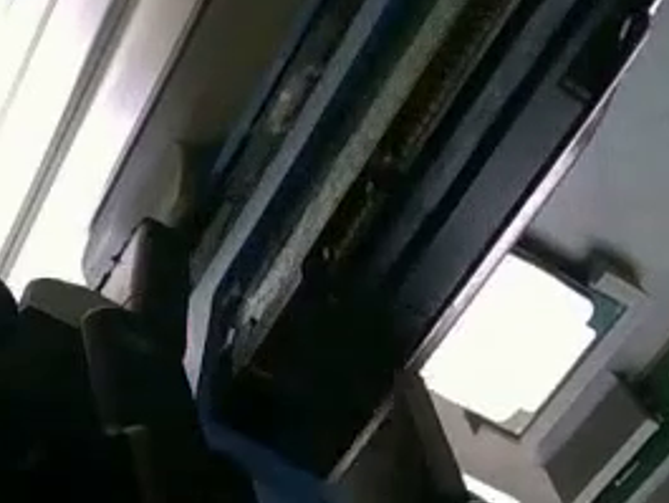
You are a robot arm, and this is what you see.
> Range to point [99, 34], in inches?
~10 in
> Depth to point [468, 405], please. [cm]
~28 cm
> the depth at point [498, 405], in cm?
~28 cm
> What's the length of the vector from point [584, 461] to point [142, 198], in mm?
~144 mm
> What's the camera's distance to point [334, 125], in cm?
~12 cm
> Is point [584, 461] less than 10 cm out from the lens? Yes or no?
No
